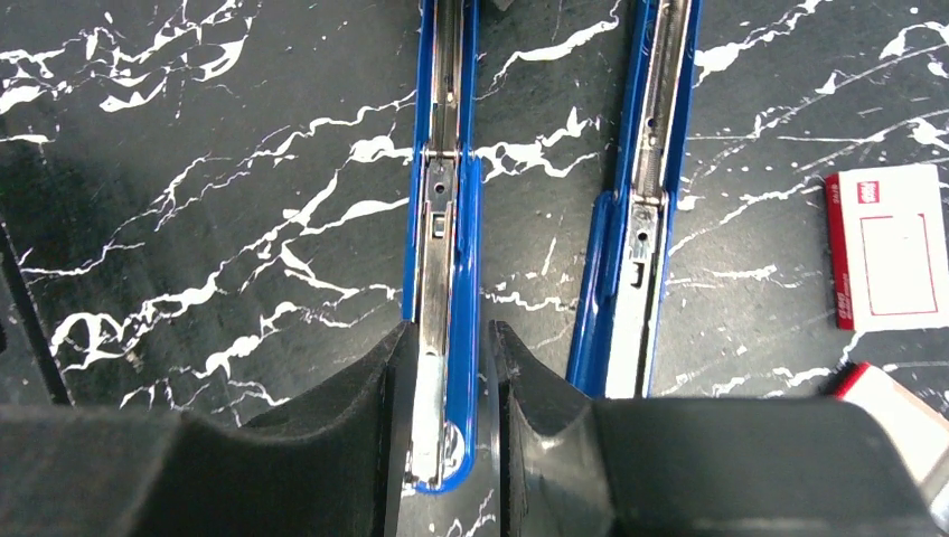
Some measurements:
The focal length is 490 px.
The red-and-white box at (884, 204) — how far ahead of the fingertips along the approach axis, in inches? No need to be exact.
Approximately 3 inches
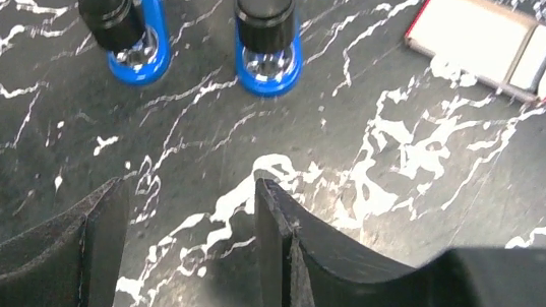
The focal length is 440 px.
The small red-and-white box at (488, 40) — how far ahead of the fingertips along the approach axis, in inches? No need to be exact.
Approximately 4 inches
